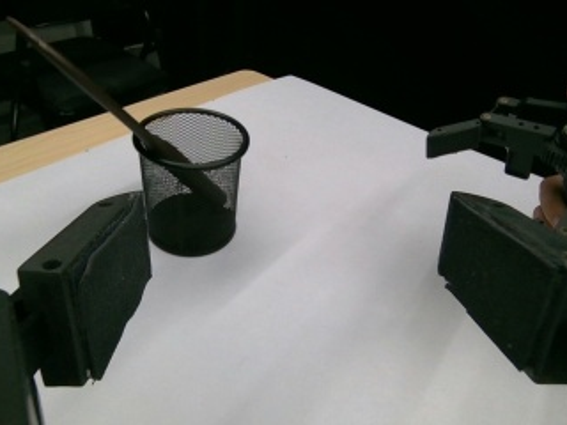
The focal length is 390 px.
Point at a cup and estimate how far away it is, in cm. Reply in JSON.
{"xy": [192, 185], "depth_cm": 28.5}
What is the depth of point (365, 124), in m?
0.575
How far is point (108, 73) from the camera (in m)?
1.099
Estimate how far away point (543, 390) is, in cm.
28.1
